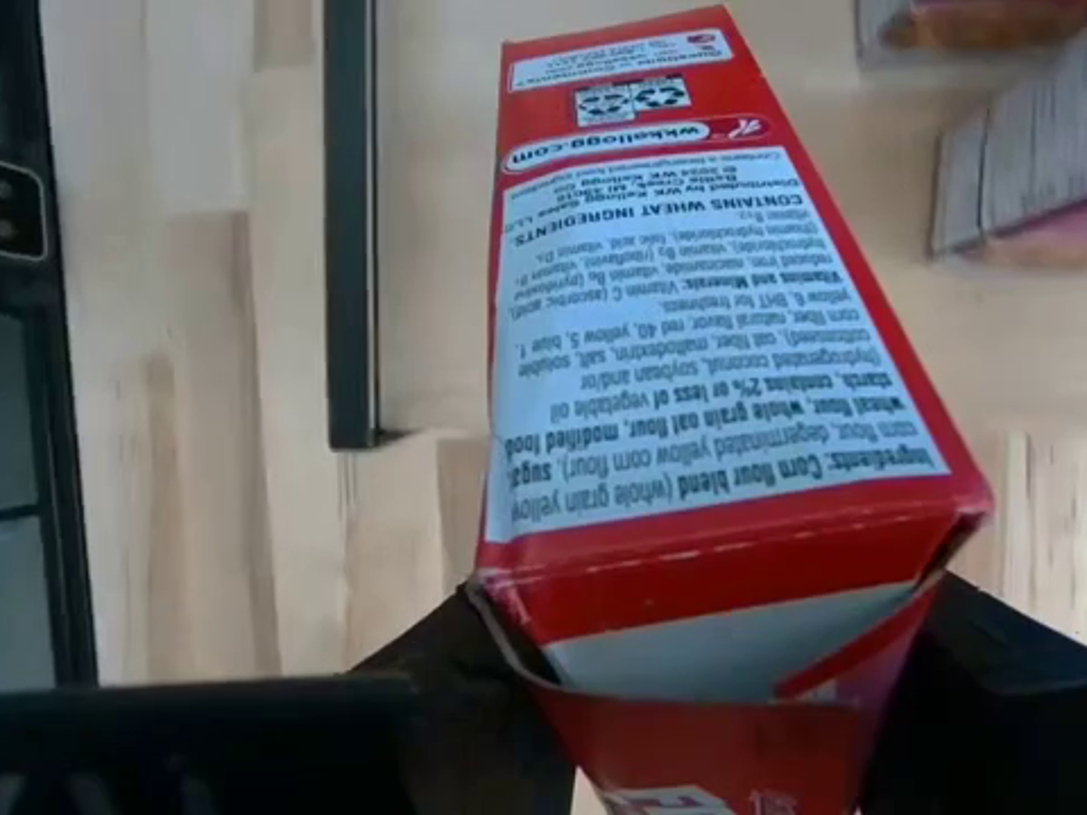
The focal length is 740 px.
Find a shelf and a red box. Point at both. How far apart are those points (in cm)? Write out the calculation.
Shelf: pixel (431, 229), depth ≈ 22.7 cm
Red box: pixel (714, 408), depth ≈ 6.5 cm
Gap in the image plane ≈ 8.9 cm
Depth gap = 22.7 − 6.5 = 16.2 cm
Straight-line distance = √(gap in the image plane² + depth gap²) = √(8.9² + 16.2²) = 18.5 cm
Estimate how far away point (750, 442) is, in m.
0.062
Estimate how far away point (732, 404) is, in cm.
6.5
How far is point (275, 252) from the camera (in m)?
0.370
